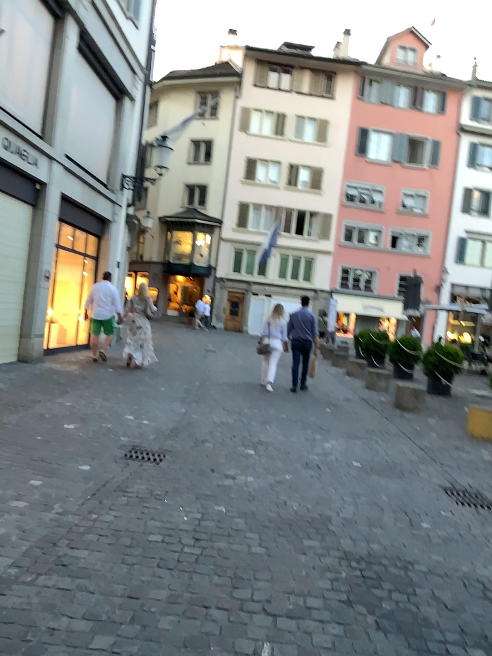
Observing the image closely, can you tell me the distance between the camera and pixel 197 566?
2852 mm

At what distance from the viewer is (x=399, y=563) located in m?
3.20

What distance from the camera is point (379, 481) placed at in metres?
4.92

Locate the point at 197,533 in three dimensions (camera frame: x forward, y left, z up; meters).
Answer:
(3.28, 0.29, -1.28)

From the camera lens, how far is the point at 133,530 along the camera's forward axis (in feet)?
10.6

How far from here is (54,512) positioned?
3387 millimetres

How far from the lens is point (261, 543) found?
3229 millimetres

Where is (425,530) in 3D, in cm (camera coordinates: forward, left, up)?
(386, -128, -149)

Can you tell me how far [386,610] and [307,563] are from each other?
1.71 ft

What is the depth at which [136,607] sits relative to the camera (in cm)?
243

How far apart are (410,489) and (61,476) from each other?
117 inches

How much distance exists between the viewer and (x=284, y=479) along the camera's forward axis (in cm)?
459

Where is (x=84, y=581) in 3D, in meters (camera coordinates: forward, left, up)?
(2.60, 0.77, -1.25)

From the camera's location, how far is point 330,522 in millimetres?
3723
